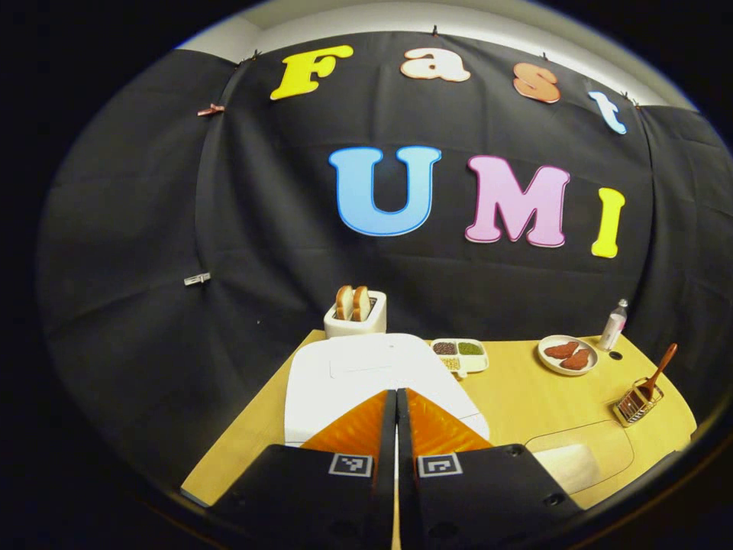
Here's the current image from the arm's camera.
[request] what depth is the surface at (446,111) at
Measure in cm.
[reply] 56.0 centimetres
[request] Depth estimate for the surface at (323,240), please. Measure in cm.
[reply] 73.5 centimetres
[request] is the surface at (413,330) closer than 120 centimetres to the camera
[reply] Yes
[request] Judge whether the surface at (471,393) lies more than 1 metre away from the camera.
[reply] No
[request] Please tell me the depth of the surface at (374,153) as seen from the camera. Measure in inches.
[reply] 25.1 inches
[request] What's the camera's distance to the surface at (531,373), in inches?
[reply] 18.8 inches
